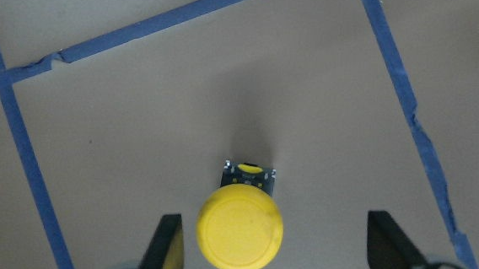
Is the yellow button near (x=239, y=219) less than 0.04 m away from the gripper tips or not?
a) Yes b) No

a

